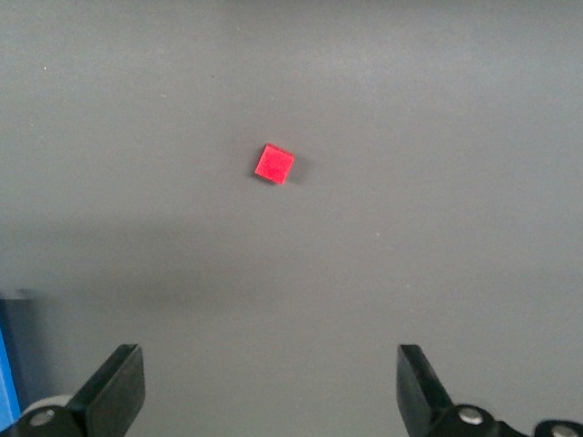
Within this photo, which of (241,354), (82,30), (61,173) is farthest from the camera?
(241,354)

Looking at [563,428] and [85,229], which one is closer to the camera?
[563,428]

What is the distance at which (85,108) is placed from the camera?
1.705ft

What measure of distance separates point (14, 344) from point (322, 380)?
424 mm

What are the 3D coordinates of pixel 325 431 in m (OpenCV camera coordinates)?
(0.050, 0.313, 0.641)

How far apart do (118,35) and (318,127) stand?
26.2cm

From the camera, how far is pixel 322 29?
51.2 cm

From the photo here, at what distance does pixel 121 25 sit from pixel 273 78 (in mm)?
187

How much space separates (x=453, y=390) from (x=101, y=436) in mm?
620

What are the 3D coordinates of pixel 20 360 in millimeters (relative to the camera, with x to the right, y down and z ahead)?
(-369, 193, 589)

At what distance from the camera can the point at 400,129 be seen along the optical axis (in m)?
0.54

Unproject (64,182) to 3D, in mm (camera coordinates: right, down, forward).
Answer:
(-285, -46, 539)

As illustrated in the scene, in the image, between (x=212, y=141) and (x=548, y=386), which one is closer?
(x=212, y=141)

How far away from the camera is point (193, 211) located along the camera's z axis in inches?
21.87

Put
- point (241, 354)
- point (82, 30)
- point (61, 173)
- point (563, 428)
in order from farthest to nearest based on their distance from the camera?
point (241, 354) > point (61, 173) > point (82, 30) > point (563, 428)

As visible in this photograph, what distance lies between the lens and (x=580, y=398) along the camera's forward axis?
65.0cm

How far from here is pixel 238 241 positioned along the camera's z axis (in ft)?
1.86

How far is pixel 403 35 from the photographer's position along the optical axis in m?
0.52

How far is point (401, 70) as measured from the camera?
527mm

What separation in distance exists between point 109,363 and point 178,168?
42.9cm

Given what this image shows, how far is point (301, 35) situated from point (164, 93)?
0.18 m

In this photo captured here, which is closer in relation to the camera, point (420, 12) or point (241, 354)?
point (420, 12)

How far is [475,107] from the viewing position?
0.54 m
